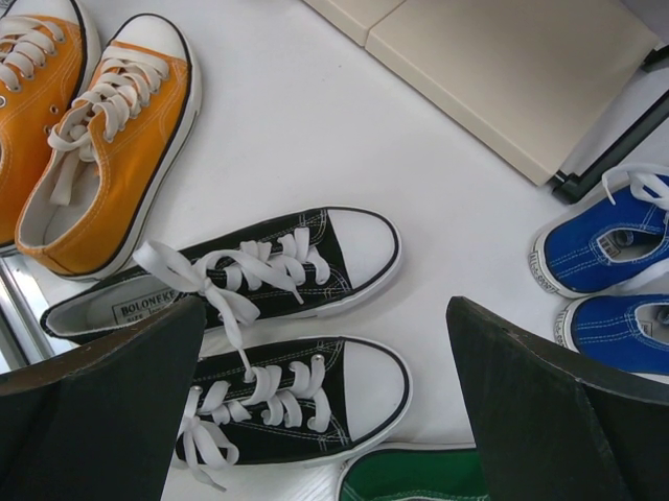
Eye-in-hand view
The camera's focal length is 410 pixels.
Trimming the image from the top edge downward, which of the orange shoe at (117, 143) or the green shoe at (398, 472) stays visible longer?
A. the orange shoe
B. the green shoe
B
Is it true or false that the orange shoe at (117, 143) lies on the side of the green shoe at (398, 472) opposite the left?
A. true
B. false
B
Would a person facing the camera see the orange shoe at (117, 143) to the right of the green shoe at (398, 472)?
A. yes
B. no
A
If y coordinates were measured upward from the bottom edge of the photo, which of the green shoe at (398, 472) or the orange shoe at (117, 143) would have the smaller y?
A. the green shoe
B. the orange shoe
A
